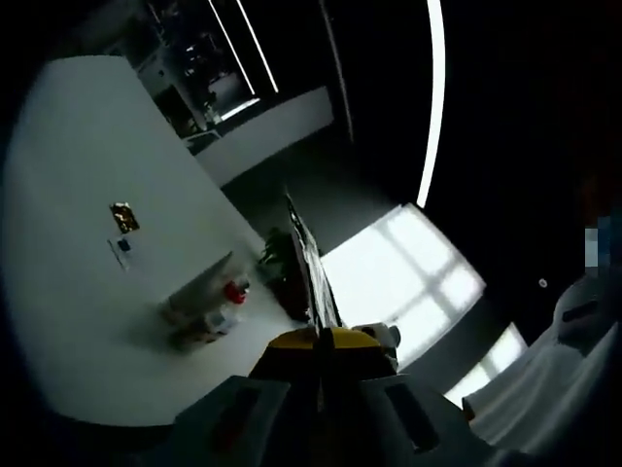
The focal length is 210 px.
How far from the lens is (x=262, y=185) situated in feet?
11.319

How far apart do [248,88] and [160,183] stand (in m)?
4.794

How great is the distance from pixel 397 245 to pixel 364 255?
1.512ft

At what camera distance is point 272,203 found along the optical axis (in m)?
3.261

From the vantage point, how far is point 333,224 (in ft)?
9.539

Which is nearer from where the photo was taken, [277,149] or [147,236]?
[147,236]

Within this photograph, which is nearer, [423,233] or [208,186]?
[208,186]

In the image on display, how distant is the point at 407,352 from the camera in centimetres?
191.7

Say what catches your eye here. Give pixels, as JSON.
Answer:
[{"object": "white bench", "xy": [68, 321]}]

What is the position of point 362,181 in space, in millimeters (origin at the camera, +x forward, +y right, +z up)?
(3169, 762, 830)

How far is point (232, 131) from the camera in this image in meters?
2.421

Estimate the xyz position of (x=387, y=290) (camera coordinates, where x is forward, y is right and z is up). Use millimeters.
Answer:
(2355, 883, -700)

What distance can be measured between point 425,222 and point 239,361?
2.912 metres

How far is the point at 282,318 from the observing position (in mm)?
902

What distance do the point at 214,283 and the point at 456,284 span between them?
276.1 centimetres

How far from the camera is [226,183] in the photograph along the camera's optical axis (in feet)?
9.615

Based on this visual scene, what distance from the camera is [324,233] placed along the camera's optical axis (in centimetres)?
287.7

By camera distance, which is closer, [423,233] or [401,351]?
[401,351]
